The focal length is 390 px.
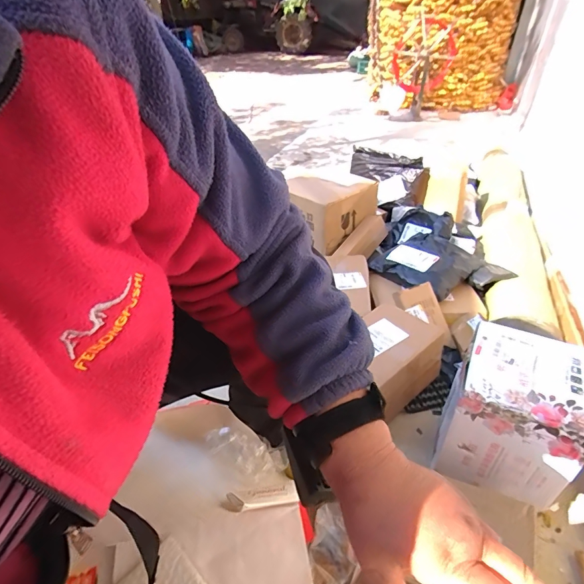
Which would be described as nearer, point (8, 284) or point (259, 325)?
point (8, 284)

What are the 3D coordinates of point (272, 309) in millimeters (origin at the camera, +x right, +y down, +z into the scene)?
(-15, 15, 315)

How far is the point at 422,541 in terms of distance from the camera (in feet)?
0.821

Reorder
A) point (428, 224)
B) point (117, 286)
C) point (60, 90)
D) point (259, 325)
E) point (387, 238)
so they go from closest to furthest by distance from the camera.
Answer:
point (60, 90), point (117, 286), point (259, 325), point (428, 224), point (387, 238)

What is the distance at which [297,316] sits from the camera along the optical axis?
313 mm

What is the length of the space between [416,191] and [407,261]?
1.517 ft

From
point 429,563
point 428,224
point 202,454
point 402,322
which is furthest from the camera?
point 428,224

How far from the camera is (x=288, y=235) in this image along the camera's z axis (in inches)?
12.86

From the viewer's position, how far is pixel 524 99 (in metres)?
2.276

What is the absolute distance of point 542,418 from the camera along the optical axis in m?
0.502

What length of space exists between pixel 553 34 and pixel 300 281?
7.518 ft

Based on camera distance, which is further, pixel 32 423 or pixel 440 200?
pixel 440 200

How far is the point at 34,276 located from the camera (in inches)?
5.91

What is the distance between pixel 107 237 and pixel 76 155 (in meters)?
0.038

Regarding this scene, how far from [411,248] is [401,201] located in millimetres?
395

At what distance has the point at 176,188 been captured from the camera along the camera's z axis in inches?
8.80

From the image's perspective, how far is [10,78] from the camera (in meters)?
0.120

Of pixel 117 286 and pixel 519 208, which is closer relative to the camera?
pixel 117 286

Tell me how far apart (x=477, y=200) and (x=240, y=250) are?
1648mm

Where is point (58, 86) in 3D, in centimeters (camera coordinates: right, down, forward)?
(-8.2, -7.3, 14.0)

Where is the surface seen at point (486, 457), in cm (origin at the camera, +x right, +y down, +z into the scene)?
(29.9, 25.4, 59.1)

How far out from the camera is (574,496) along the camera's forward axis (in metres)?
0.675

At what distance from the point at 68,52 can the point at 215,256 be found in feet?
0.500
